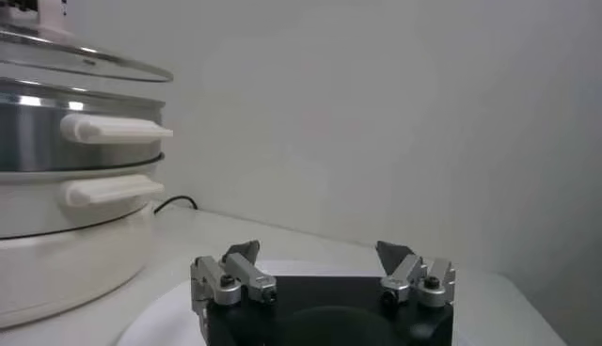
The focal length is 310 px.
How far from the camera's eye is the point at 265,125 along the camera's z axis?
60.8cm

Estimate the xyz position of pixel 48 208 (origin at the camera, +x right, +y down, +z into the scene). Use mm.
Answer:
(-221, 29, 263)

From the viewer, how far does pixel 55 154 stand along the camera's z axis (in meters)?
0.255

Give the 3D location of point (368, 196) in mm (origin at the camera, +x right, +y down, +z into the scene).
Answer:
(117, 40, 568)

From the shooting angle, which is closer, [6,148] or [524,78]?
[6,148]

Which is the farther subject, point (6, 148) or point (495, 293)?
point (495, 293)

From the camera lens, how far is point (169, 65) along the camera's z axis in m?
0.653

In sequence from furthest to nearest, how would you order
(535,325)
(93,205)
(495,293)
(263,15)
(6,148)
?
(263,15)
(495,293)
(535,325)
(93,205)
(6,148)

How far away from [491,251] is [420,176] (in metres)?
0.174

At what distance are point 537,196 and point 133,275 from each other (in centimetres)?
59.9

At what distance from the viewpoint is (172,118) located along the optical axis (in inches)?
26.32

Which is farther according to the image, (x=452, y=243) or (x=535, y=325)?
(x=452, y=243)

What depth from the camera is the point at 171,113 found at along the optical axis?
2.191 ft

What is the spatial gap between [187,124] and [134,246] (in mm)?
364

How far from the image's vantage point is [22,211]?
0.252m

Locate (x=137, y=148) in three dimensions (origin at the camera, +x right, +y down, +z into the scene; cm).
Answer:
(-17.9, -2.8, 32.8)

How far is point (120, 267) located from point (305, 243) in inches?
12.07

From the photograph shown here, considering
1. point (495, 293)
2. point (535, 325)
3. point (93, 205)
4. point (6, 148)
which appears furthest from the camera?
point (495, 293)

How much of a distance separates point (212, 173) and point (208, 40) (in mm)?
271

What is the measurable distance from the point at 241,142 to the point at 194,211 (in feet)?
0.603

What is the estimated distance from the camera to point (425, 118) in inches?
20.52

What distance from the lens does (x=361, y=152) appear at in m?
0.560

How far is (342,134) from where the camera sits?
56.6 cm
